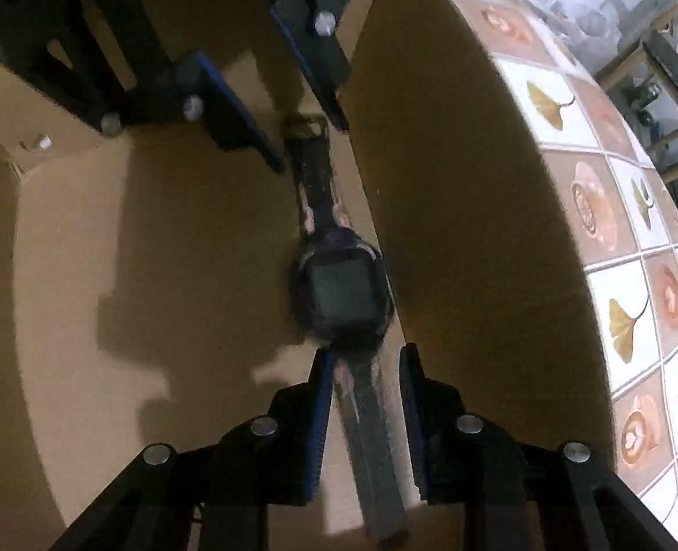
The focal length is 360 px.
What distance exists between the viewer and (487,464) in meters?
0.06

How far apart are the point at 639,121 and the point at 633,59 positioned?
68.3 centimetres

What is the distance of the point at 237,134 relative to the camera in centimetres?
13.5

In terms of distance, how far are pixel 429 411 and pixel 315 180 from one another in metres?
0.14

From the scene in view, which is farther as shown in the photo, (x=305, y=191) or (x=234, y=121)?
(x=305, y=191)

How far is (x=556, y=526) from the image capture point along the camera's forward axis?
49 millimetres

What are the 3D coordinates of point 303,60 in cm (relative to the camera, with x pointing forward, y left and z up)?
(11.8, 1.5, 8.2)

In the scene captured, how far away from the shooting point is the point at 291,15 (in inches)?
4.01

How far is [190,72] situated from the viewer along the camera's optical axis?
0.10 metres

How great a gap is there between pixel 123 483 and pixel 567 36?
142.9cm

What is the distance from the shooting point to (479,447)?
6.8cm

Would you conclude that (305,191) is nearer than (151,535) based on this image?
No

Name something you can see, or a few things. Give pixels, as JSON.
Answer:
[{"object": "dark blue smartwatch", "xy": [345, 295]}, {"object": "cardboard box", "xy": [455, 150]}, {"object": "small white scrap", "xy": [43, 142]}]

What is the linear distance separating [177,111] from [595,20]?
1.60 metres

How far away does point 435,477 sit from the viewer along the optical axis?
67mm

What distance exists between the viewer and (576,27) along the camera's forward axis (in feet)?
2.76

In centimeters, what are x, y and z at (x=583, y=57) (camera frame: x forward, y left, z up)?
(85.8, -84.1, 77.3)

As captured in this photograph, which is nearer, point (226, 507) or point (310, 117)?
point (226, 507)
